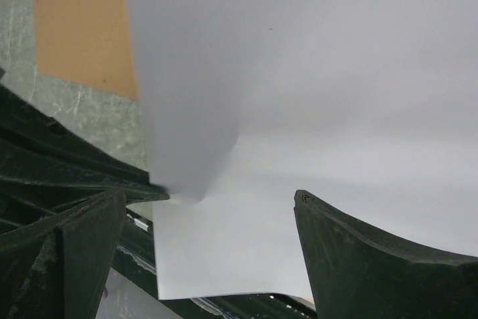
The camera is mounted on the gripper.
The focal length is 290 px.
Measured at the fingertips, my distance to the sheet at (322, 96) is 16.4 cm.
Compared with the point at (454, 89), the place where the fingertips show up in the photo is lower.
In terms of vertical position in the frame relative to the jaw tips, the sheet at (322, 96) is further up.
